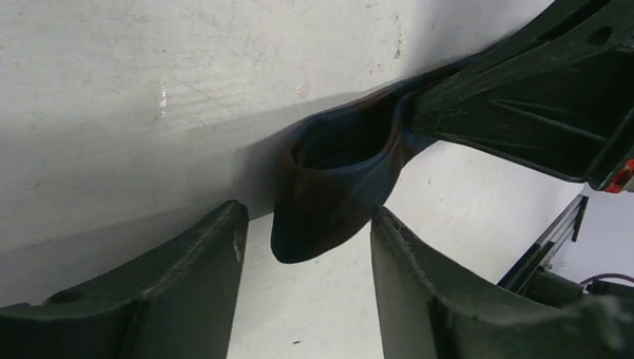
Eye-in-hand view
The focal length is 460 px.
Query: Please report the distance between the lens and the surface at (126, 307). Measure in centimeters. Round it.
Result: roughly 7 cm
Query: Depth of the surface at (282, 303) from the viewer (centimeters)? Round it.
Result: roughly 19 cm
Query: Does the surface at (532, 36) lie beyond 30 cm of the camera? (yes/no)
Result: no
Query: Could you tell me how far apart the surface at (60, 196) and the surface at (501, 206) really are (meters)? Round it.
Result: roughly 0.38 m
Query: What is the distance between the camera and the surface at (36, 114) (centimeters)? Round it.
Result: roughly 10 cm
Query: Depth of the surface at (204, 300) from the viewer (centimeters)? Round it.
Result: roughly 10 cm
